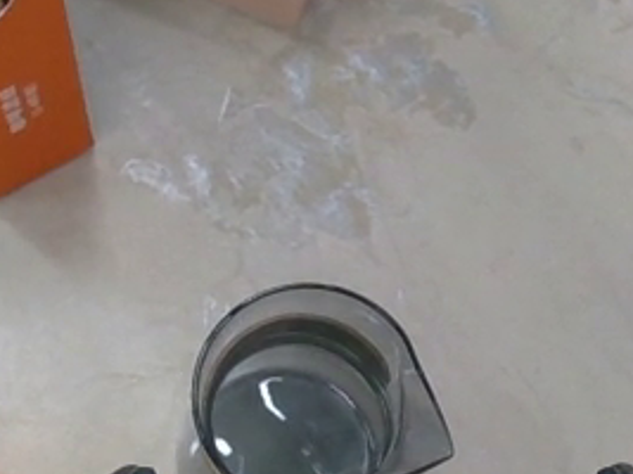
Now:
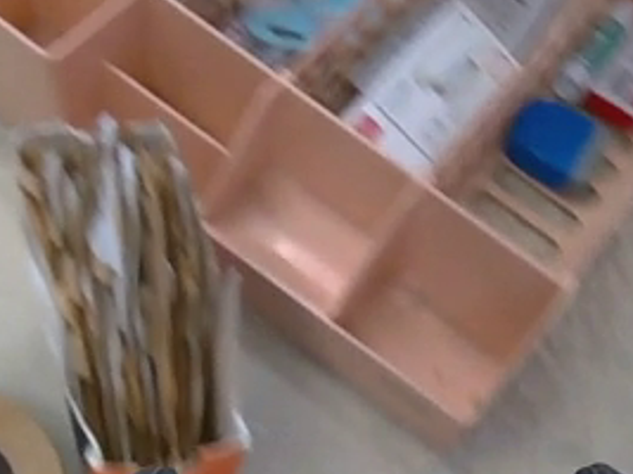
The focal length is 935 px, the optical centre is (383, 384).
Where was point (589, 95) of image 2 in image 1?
out of view
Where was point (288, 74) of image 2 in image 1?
out of view
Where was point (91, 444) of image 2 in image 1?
out of view
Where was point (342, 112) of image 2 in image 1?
out of view
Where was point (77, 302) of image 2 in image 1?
out of view
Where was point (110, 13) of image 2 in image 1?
out of view
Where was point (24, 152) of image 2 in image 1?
out of view
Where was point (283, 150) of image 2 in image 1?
out of view
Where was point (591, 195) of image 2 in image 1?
out of view
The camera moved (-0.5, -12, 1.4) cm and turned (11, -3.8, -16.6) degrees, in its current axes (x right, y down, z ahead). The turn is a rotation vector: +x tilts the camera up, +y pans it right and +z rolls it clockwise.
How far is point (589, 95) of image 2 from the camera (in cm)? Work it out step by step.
In image 1: out of view, so can't triangulate
Estimated depth ≈ 55.3 cm
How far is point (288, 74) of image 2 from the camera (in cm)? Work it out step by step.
In image 1: out of view, so can't triangulate
Estimated depth ≈ 42.5 cm
